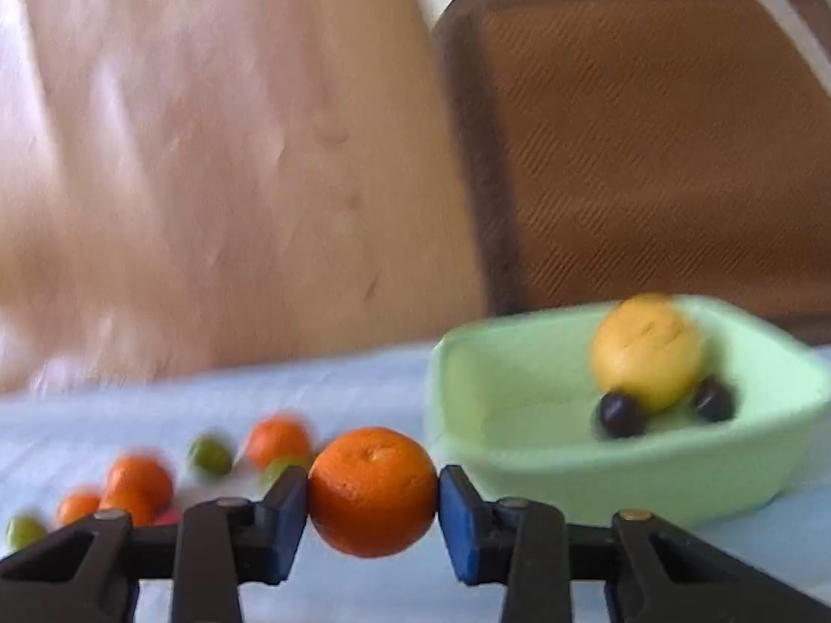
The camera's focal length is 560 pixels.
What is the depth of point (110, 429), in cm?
43.4
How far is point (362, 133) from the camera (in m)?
0.44
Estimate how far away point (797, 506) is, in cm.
17.7
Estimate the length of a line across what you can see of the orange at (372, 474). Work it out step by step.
Actual size ~ 3.5 cm
Endpoints: (372, 427), (372, 557)
Apparent size = 557 - 427 = 130 px
